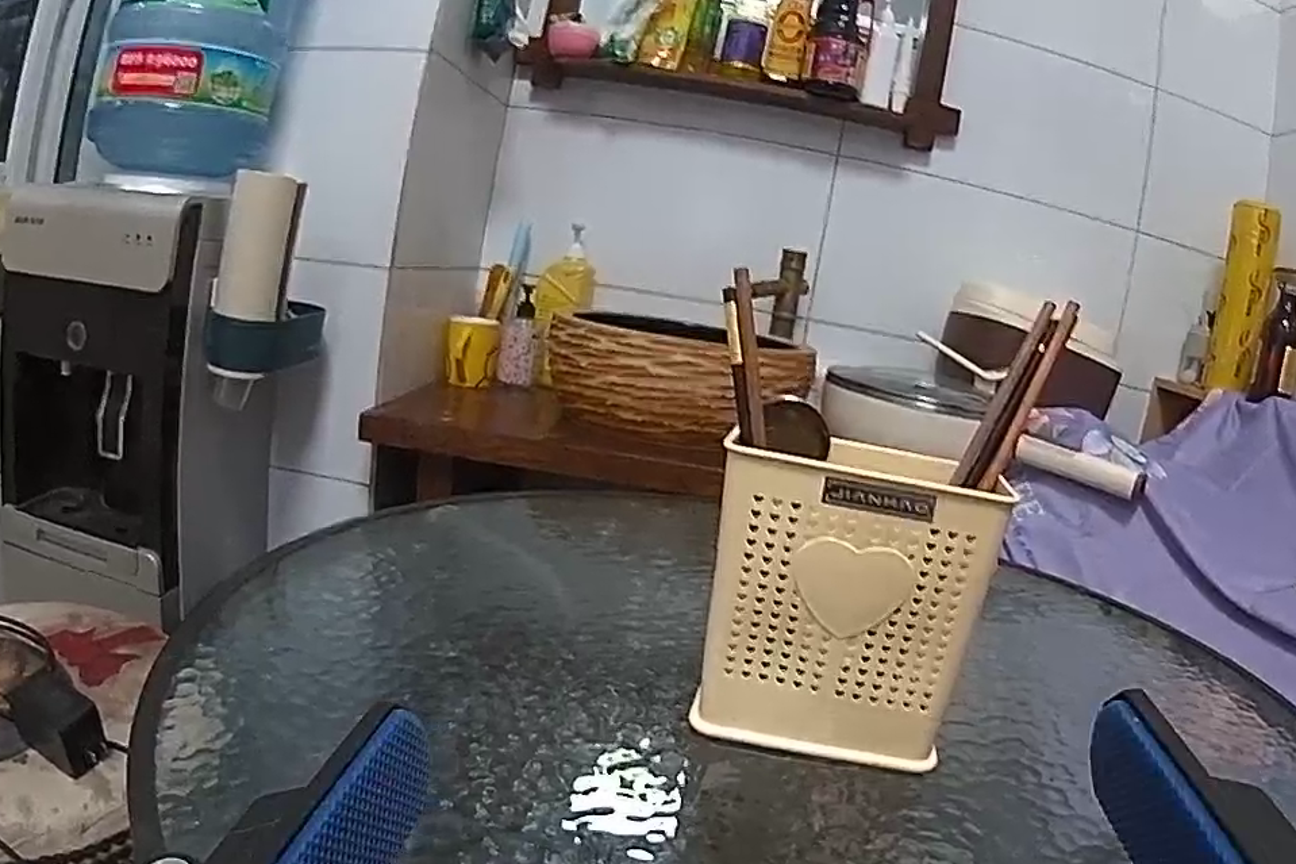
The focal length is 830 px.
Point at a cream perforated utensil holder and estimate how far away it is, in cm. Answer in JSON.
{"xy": [848, 610], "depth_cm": 39.5}
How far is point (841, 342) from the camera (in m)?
1.449
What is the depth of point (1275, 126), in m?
1.371
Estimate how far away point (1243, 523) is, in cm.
98.7
